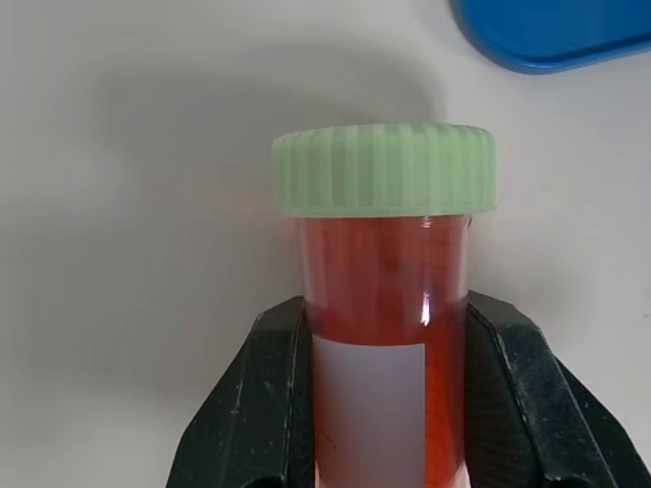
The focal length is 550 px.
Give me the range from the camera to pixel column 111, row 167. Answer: 0.110 meters
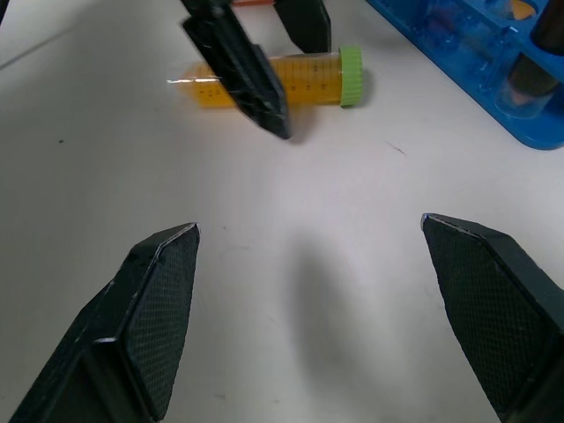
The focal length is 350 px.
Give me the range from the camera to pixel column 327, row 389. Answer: 0.131 meters
